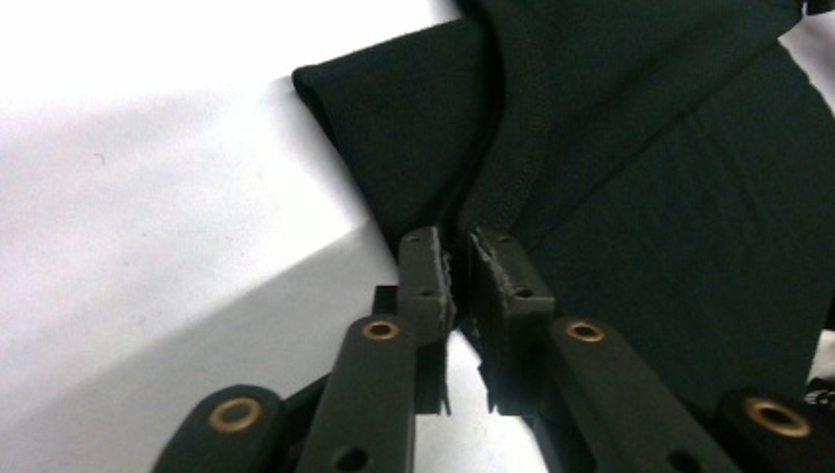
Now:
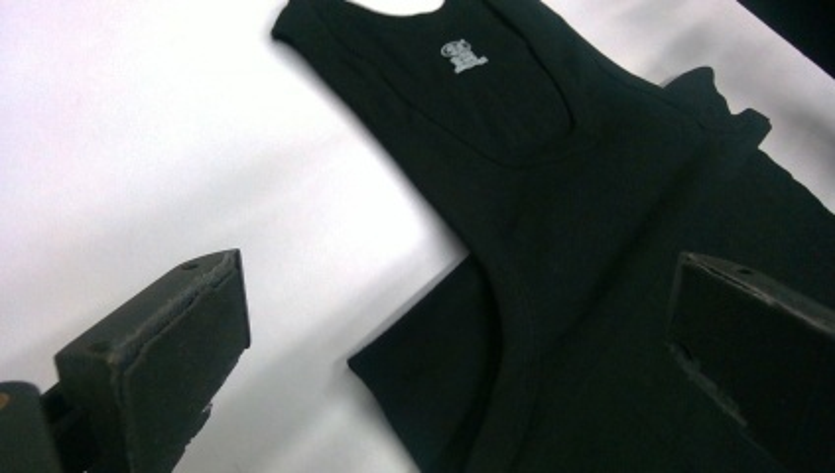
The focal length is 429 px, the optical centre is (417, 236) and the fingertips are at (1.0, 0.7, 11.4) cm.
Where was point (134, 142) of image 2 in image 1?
out of view
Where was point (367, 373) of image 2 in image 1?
[315, 92]
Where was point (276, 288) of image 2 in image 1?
out of view
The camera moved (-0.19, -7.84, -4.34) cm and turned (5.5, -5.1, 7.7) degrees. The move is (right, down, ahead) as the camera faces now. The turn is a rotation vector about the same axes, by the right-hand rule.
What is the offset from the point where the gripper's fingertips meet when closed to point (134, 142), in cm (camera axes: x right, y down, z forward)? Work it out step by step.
In image 1: out of view, so can't triangulate
Depth by eye ≈ 18.6 cm
Right of the camera = (x - centre x) * depth / focal length = (134 - 417) * 18.6 / 429 = -12.3 cm
Down from the camera = (y - centre y) * depth / focal length = (142 - 236) * 18.6 / 429 = -4.1 cm
From the fingertips = (right, down, depth) - fingertips = (-12.3, -4.1, 18.6) - (1.0, 0.7, 11.4) = (-13.3, -4.8, 7.2) cm
Would closing now pinch that exact spot? no
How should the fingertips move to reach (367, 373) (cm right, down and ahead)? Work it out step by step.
In image 1: (315, 92)
Lens distortion: small
Without the rotation = (315, 92) rotated by (-5.5, 5.1, -7.7) degrees = (342, 150)
Shift in y = 150 - 373 = -223 px
Pixels from centre = 150 - 236 = -86 px
Depth = (focal length * move down - pixels from centre * move ahead) / shift = (429 * (-7.84) - (-86) * (-4.34)) / (-223) = (-3363.36 - 373.24) / (-223) = -3736.6 / (-223) = 16.8 cm
Right of the camera = (x - centre x) * depth / focal length = (367 - 417) * 16.8 / 429 = -2.0 cm
Down from the camera = (y - centre y) * depth / focal length = (373 - 236) * 16.8 / 429 = 5.4 cm
From the fingertips = (right, down, depth) - fingertips = (-2.0, 5.4, 16.8) - (1.0, 0.7, 11.4) = (-3.0, 4.7, 5.4) cm
Would closing now pinch that exact spot? no
